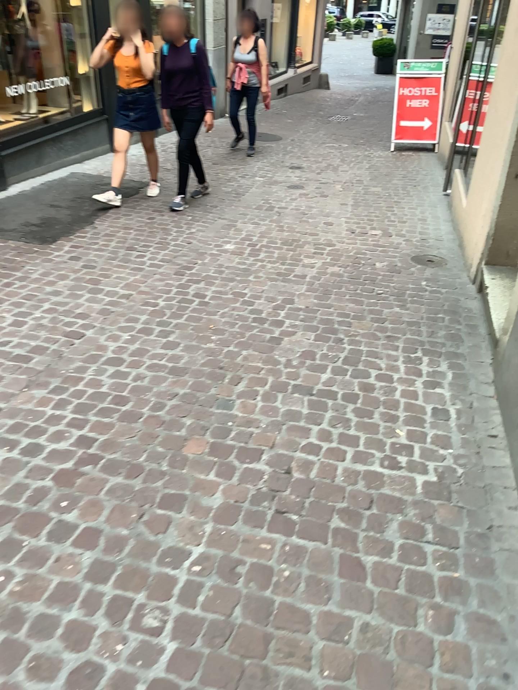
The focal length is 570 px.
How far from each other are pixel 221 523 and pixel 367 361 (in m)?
1.30

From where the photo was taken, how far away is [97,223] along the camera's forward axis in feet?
15.5

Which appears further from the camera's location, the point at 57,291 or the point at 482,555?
the point at 57,291

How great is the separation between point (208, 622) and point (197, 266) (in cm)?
277

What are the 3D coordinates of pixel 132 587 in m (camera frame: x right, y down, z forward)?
(-0.37, 0.74, 1.70)

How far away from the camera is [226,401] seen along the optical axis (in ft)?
8.50

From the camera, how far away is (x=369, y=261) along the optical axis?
167 inches

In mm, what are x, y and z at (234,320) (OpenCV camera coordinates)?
(-134, -97, 3312)

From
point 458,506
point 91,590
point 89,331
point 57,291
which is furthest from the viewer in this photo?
point 57,291

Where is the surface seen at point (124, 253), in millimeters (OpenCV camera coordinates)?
(-977, -615, 4195)

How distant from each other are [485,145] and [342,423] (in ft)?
8.53

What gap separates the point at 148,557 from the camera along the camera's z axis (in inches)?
71.1

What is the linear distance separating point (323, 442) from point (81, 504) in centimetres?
97

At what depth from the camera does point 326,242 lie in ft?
15.0

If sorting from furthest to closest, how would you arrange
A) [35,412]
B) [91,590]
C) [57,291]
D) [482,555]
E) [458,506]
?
1. [57,291]
2. [35,412]
3. [458,506]
4. [482,555]
5. [91,590]

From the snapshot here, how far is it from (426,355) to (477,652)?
164 centimetres

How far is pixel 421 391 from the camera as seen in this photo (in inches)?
106

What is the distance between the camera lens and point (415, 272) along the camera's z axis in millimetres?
4066

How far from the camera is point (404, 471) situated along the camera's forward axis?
2.20 m

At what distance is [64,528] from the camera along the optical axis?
6.23 feet

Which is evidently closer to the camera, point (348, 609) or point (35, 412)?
point (348, 609)

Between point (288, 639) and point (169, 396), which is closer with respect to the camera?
point (288, 639)

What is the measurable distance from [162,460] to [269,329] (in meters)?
1.22
